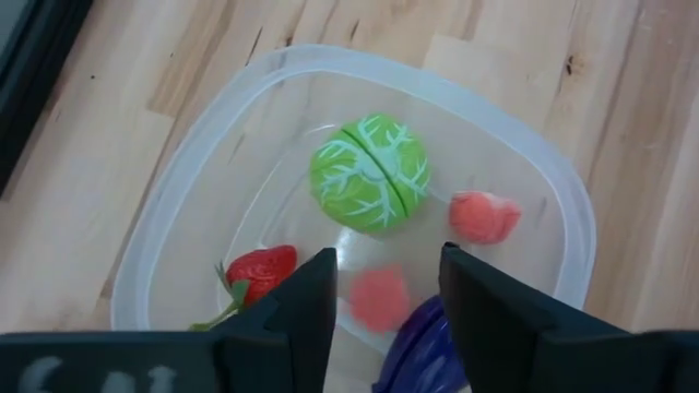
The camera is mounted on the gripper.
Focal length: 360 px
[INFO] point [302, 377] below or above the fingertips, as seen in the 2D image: below
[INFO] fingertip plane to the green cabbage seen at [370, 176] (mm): 37
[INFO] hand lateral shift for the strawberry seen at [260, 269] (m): left by 0.051
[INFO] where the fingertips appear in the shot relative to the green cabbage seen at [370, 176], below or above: below
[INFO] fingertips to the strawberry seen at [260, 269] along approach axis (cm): 4.0
